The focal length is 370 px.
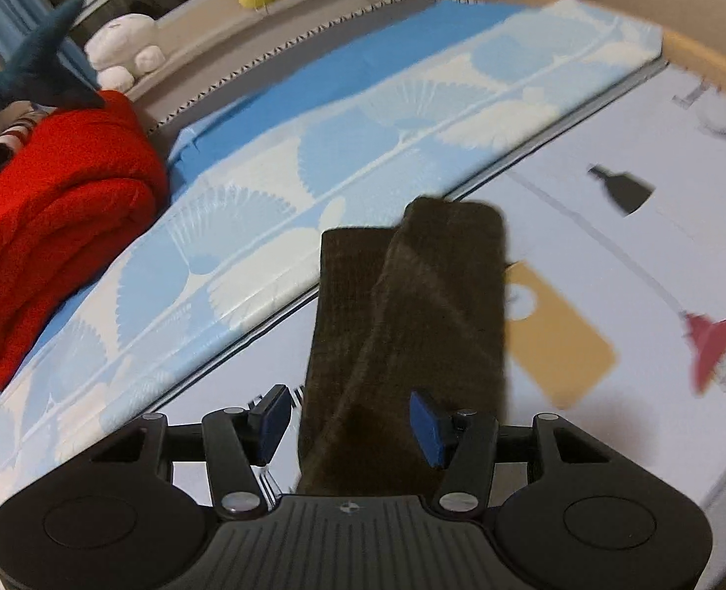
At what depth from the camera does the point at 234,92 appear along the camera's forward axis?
0.708 m

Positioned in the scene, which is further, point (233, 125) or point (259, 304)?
point (233, 125)

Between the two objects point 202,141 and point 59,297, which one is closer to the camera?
point 59,297

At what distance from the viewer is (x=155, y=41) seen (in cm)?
71.1

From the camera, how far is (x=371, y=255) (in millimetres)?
279

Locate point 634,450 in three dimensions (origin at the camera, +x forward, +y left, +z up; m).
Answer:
(0.171, -0.173, -0.096)

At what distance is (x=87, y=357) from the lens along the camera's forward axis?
393 millimetres

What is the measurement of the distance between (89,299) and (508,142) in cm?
59.6

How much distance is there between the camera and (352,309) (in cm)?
26.4

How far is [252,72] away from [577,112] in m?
0.744

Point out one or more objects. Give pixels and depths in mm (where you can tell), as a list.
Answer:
- folded red blanket [43,233]: 376 mm
- pant legs [403,347]

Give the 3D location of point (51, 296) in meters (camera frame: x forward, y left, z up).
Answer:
(0.456, 0.518, 0.003)

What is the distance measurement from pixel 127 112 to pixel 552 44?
0.789 m

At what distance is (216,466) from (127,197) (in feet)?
1.692

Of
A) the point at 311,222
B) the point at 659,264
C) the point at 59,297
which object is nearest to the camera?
the point at 659,264

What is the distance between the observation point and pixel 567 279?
0.822 ft

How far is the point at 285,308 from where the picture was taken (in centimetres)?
32.6

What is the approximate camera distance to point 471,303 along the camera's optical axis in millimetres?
254
